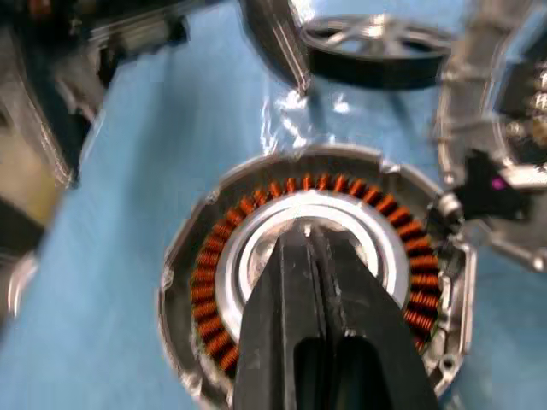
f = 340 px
> Report the depth value at the point at <175, 180>.
a. 3.9cm b. 1.8cm c. 17.3cm d. 8.2cm
c
> i need the depth for the point at <113, 264>
a. 21.6cm b. 15.0cm
b
> Given 3cm, is the point at <382, 333> nearer the camera than that?
a. Yes b. No
b
> Work out how far the point at <169, 70> is from the camera's viewpoint.
a. 24.4cm b. 13.9cm
a
> How far does the camera sit from the point at <287, 228>?
a. 11.5cm b. 17.0cm c. 5.3cm d. 7.9cm
a
> Which is further off, the point at <38, 134> or the point at <130, 18>?
a. the point at <130, 18> b. the point at <38, 134>
a
